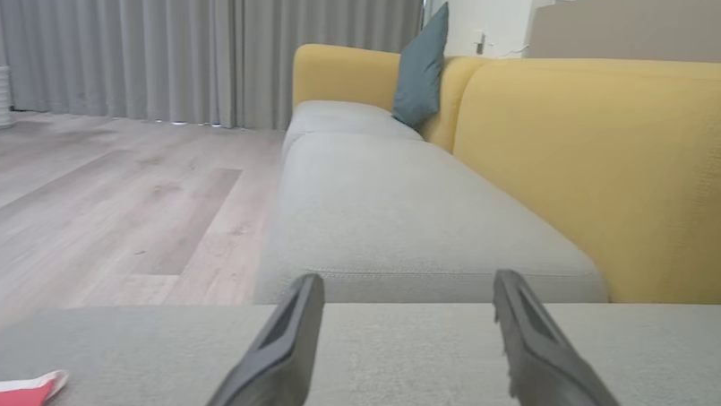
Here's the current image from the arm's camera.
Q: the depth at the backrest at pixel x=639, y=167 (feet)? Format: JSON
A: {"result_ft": 2.3}
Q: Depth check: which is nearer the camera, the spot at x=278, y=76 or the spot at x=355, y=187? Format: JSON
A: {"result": "spot at x=355, y=187"}
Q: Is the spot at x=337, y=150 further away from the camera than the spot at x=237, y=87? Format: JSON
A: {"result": false}
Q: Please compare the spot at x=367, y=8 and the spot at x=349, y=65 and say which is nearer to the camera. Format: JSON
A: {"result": "spot at x=349, y=65"}
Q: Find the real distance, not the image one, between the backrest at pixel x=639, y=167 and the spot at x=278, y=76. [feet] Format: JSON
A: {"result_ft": 10.7}
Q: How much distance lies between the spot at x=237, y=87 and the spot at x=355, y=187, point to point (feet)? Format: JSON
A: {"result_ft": 9.8}
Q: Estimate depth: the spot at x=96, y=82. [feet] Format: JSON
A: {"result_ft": 11.5}
